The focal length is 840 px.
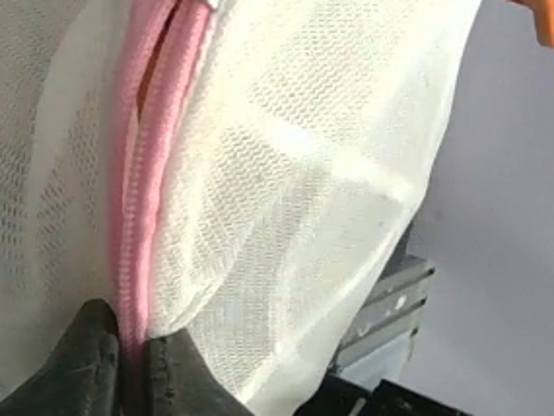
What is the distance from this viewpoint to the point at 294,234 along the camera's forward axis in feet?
0.490

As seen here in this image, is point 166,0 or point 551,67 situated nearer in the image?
point 166,0

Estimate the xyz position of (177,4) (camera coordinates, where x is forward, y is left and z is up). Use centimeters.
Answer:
(11.3, 1.4, 2.7)

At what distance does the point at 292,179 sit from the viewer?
142 millimetres

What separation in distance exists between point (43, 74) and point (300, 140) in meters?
0.043

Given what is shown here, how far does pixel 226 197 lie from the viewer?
13.1 cm

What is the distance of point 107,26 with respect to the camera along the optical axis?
12.0 centimetres

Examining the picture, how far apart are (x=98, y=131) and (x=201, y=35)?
0.021 metres

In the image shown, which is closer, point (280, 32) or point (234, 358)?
point (280, 32)

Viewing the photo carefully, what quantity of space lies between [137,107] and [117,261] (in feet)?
0.074

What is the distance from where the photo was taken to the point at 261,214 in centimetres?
13.9

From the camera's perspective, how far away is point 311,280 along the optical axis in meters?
0.160

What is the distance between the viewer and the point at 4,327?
137 mm

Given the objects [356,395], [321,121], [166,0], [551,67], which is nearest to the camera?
[166,0]

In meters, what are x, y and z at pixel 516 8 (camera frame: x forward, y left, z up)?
(0.689, -0.181, 0.154)

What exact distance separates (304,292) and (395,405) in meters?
0.320

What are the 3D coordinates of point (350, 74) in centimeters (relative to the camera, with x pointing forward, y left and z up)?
(14.3, -1.2, 2.2)

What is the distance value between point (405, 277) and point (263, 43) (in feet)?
2.011

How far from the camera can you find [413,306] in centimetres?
75.6

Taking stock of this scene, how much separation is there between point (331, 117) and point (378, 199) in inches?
1.05

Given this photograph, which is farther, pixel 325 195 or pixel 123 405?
pixel 325 195

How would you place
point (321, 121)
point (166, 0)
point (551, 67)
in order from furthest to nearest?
point (551, 67) → point (321, 121) → point (166, 0)

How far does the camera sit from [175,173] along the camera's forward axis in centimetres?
12.0
